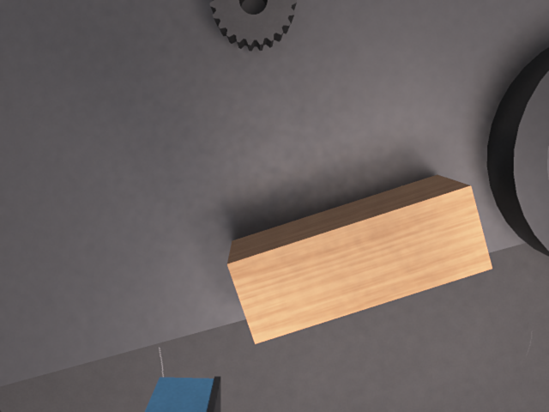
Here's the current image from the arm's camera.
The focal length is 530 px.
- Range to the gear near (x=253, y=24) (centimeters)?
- The camera is 19.5 cm from the gear near (x=253, y=24).
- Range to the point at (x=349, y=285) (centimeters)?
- The camera is 19.6 cm from the point at (x=349, y=285).
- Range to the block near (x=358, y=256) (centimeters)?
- The camera is 19.4 cm from the block near (x=358, y=256).
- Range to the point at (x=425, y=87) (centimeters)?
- The camera is 22.0 cm from the point at (x=425, y=87).
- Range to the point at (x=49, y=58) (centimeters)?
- The camera is 21.3 cm from the point at (x=49, y=58).
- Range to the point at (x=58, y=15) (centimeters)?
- The camera is 21.1 cm from the point at (x=58, y=15).
